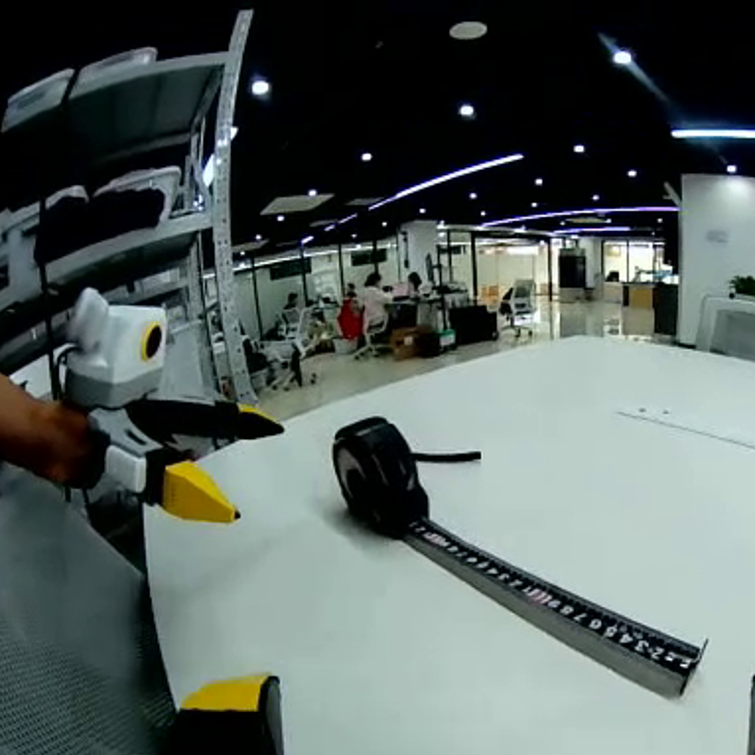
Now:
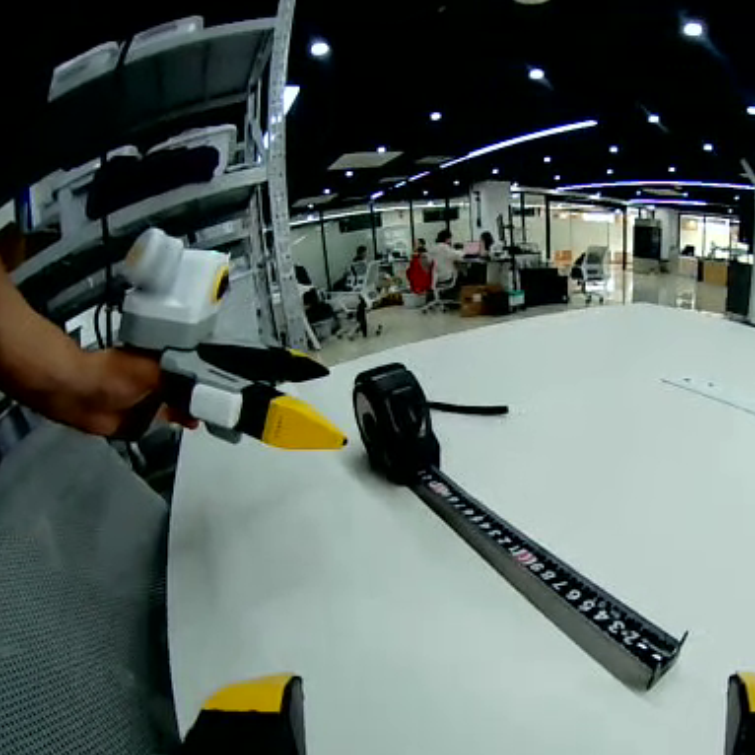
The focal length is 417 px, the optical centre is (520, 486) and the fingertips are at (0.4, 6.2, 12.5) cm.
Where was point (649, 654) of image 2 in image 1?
[677, 664]
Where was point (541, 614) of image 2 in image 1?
[564, 645]
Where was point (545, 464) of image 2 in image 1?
[528, 505]
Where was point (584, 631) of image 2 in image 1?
[610, 654]
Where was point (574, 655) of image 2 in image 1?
[600, 676]
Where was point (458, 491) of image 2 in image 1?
[455, 541]
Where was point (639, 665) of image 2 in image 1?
[670, 675]
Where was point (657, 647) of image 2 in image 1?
[683, 657]
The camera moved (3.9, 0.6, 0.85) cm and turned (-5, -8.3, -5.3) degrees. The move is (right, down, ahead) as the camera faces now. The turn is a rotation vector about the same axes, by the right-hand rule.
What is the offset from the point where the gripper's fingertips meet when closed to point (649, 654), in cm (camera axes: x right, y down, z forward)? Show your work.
Match in image 1: (677, 664)
Lens distortion: too large to triangulate
Depth by eye: about 17.3 cm
Right of the camera: about 5.9 cm
Down from the camera: about 7.7 cm
Offset = (right, down, depth) - fingertips = (5.9, 7.7, 17.3) - (0.4, 6.2, 12.5) = (5.5, 1.5, 4.8) cm
Would the fingertips close on that exact spot? no
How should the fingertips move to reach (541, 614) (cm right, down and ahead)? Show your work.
Match in image 1: (564, 645)
Lens distortion: small
Without the rotation = (564, 645) rotated by (5, 8.3, 5.3) degrees = (611, 614)
Shift in x = 611 - 541 = 70 px
Pixels from centre = 611 - 520 = 91 px
Depth = (focal length * move right - pixels from centre * move ahead) / shift = (417 * 3.9 - 91 * 0.85) / 70 = (1626.3 - 77.35) / 70 = 1548.95 / 70 = 22.1 cm
Right of the camera: about 1.1 cm
Down from the camera: about 7.0 cm
Offset = (right, down, depth) - fingertips = (1.1, 7.0, 22.1) - (0.4, 6.2, 12.5) = (0.7, 0.8, 9.6) cm
Would the fingertips close on that exact spot? no
